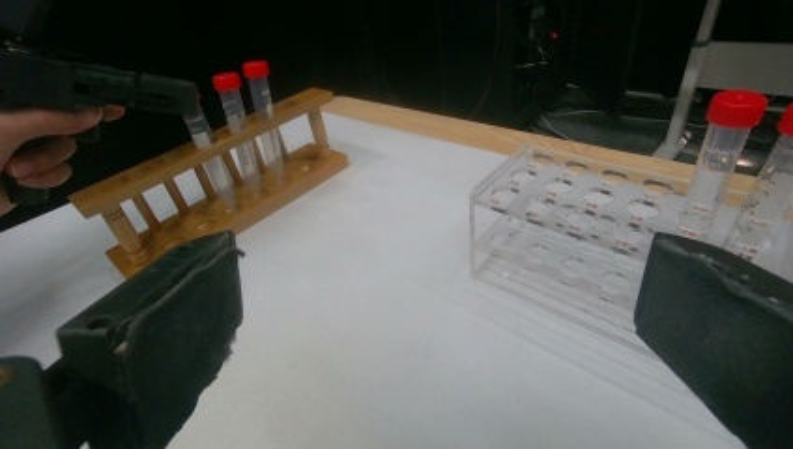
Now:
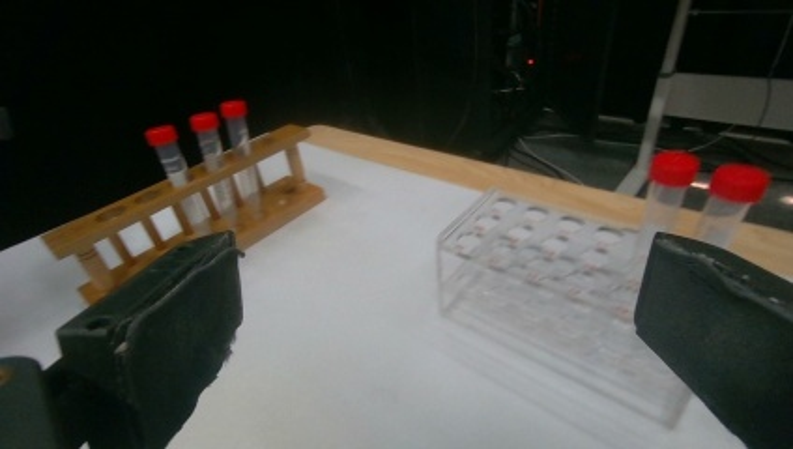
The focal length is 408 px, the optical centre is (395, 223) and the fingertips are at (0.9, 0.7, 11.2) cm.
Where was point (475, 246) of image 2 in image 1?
[512, 200]
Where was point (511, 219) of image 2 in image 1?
[548, 174]
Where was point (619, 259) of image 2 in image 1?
[669, 211]
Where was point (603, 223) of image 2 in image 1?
[648, 177]
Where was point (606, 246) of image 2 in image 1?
[654, 198]
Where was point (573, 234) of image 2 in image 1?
[616, 188]
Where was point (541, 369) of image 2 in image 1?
[581, 328]
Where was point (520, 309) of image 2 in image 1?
[559, 266]
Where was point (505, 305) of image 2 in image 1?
[543, 263]
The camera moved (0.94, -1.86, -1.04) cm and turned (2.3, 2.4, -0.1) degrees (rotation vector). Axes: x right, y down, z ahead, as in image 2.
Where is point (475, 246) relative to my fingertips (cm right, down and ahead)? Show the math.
In image 1: (512, 200)
Lens distortion: small
With the camera's turn undone = (512, 200) rotated by (-2.3, -2.4, 0.1) degrees = (494, 217)
Parallax in y = 217 - 246 = -29 px
Pixels from centre = 217 - 223 = -6 px
Depth = (focal length × move down - pixels from centre × move ahead) / parallax = (408 × (-1.86) - (-6) × (-1.04)) / (-29) = (-758.88 - 6.24) / (-29) = -765.12 / (-29) = 26.4 cm
Right of the camera = (x - centre x) × depth / focal length = (475 - 395) × 26.4 / 408 = 5.2 cm
Down from the camera = (y - centre y) × depth / focal length = (246 - 223) × 26.4 / 408 = 1.5 cm
From the fingertips = (right, down, depth) - fingertips = (5.2, 1.5, 26.4) - (0.9, 0.7, 11.2) = (4.3, 0.8, 15.2) cm
Between the fingers? no
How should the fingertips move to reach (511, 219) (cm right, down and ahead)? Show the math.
In image 1: (548, 174)
Lens distortion: small
With the camera's turn undone = (548, 174) rotated by (-2.3, -2.4, 0.1) degrees = (528, 191)
Parallax in y = 191 - 219 = -28 px
Pixels from centre = 191 - 223 = -32 px
Depth = (focal length × move down - pixels from centre × move ahead) / parallax = (408 × (-1.86) - (-32) × (-1.04)) / (-28) = (-758.88 - 33.28) / (-28) = -792.16 / (-28) = 28.3 cm
Right of the camera = (x - centre x) × depth / focal length = (511 - 395) × 28.3 / 408 = 8.0 cm
Down from the camera = (y - centre y) × depth / focal length = (219 - 223) × 28.3 / 408 = -0.3 cm
From the fingertips = (right, down, depth) - fingertips = (8.0, -0.3, 28.3) - (0.9, 0.7, 11.2) = (7.1, -1.0, 17.1) cm
Between the fingers? no
